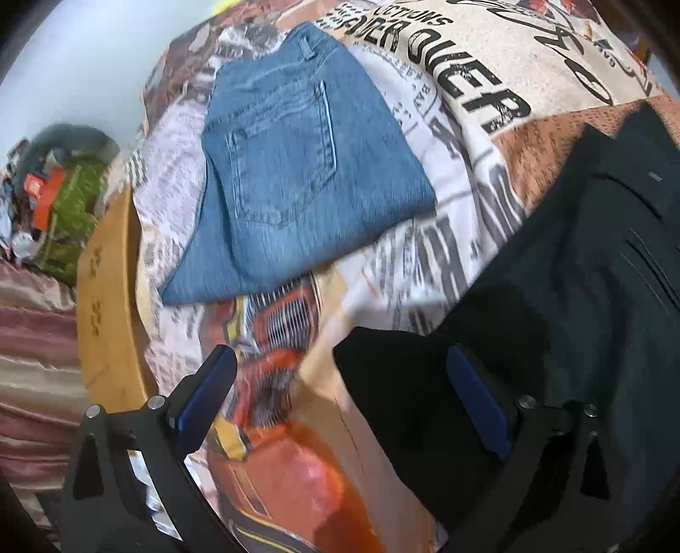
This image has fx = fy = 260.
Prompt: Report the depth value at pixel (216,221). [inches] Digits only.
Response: 8

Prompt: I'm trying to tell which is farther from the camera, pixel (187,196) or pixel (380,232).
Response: pixel (187,196)

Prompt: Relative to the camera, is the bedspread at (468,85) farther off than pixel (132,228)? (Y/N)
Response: N

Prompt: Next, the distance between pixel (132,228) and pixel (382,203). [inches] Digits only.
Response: 19

